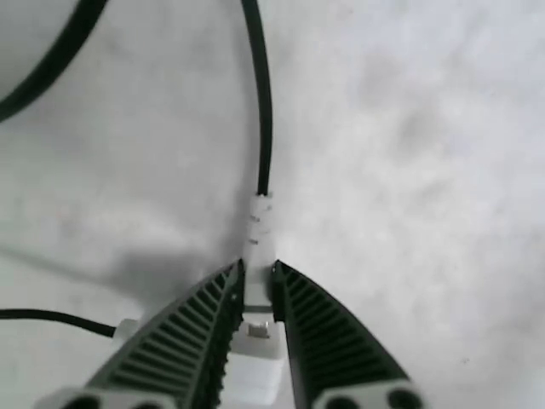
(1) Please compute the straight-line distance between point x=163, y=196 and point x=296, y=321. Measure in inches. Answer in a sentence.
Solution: Point x=163, y=196 and point x=296, y=321 sit about 2.2 inches from each other.
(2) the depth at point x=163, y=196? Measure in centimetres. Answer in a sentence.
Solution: From the viewpoint of this photo, point x=163, y=196 is 12.4 centimetres away.
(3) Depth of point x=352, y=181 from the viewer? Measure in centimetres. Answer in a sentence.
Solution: The camera is separated from point x=352, y=181 by 11.3 centimetres.
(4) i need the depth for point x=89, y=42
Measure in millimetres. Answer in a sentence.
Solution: Point x=89, y=42 has a depth from the camera of 103 millimetres.
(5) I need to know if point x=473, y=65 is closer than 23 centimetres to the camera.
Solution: Yes.
